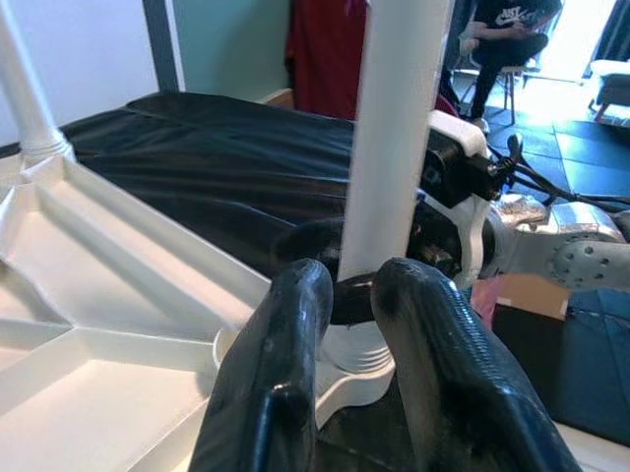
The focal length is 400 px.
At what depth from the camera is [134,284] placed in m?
0.303

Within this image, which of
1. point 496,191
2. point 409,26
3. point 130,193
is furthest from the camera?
point 130,193

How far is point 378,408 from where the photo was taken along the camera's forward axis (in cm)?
24.1

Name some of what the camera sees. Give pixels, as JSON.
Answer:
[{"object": "person", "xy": [503, 29]}]

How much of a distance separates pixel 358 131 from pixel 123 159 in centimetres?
39.8

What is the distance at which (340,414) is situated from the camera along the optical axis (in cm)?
23.9

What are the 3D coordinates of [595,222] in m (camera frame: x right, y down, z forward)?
(0.197, -0.009, 0.282)

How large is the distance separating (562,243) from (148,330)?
29.4 cm

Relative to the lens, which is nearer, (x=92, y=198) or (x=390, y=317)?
(x=390, y=317)

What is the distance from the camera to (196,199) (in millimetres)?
420

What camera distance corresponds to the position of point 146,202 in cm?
41.4

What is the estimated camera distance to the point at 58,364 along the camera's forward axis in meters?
0.237

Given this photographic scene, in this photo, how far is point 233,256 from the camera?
0.342 meters

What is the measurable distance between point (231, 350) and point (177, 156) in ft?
1.583

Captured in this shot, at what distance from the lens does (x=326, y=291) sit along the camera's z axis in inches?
3.32

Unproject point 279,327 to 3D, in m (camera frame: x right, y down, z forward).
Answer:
(-0.006, 0.016, 0.068)

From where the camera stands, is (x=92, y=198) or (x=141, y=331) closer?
(x=141, y=331)
